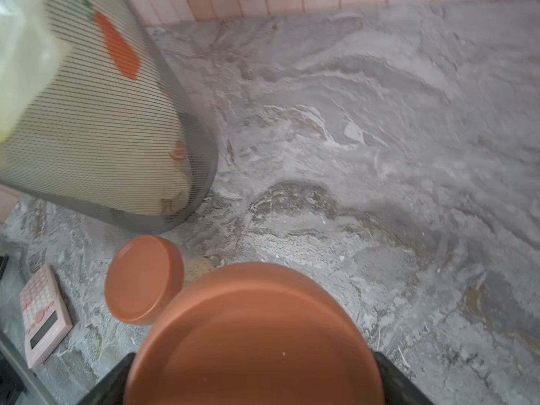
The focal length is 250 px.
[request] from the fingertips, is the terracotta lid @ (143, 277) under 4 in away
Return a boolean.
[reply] false
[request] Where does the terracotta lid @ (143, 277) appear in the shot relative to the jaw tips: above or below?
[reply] above
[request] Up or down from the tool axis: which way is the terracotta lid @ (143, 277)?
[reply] down
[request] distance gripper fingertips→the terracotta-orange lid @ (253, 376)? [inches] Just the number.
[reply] 0.7
